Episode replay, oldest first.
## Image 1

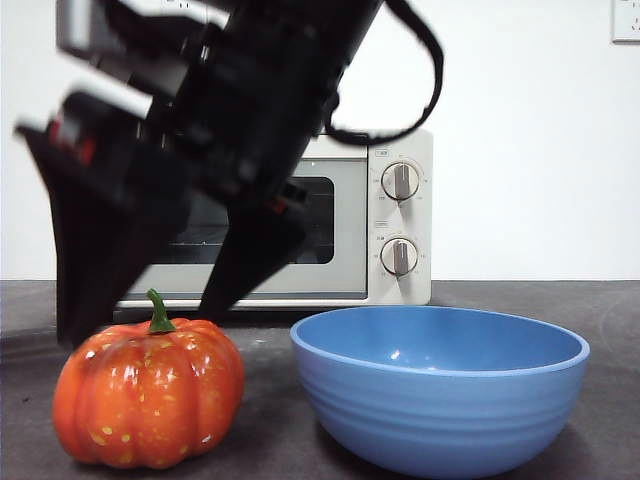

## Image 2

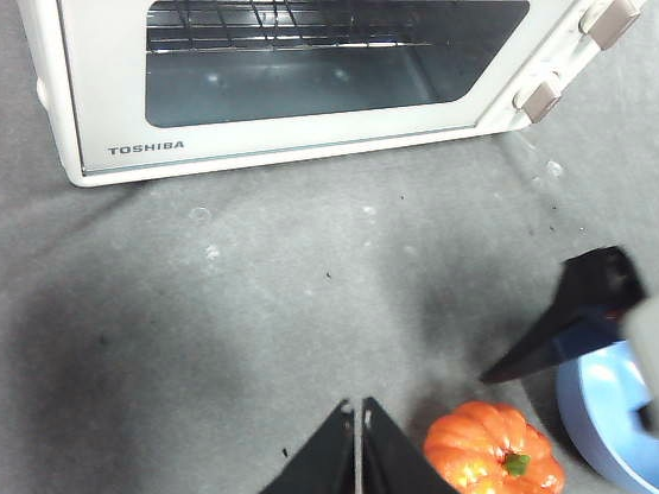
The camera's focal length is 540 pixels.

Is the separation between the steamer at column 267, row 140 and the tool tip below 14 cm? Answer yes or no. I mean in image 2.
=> no
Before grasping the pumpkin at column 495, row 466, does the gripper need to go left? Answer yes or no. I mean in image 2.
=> no
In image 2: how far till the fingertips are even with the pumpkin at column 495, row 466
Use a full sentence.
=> For the fingertips to be even with the pumpkin at column 495, row 466, the arm must advance 13.3 cm.
